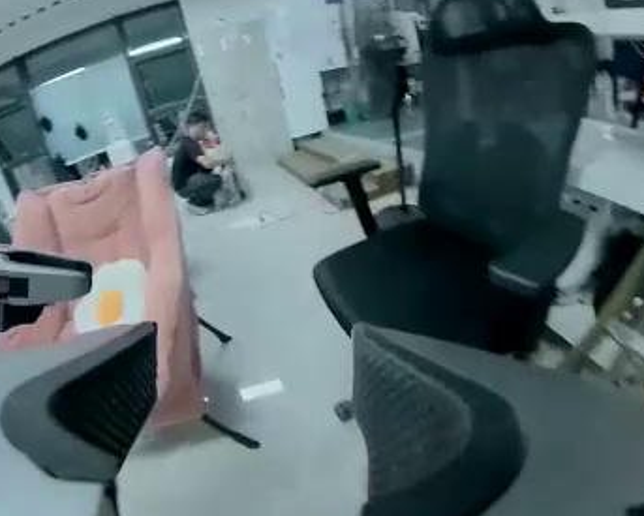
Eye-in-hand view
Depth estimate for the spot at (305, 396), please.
3.2 ft
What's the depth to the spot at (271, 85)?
9.6 ft
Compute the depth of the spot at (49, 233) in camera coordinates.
2.3 ft
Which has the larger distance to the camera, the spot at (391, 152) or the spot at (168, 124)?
the spot at (168, 124)
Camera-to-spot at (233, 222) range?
7.2 ft
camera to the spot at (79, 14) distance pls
5.9 ft
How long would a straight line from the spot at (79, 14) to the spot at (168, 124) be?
6.4 ft
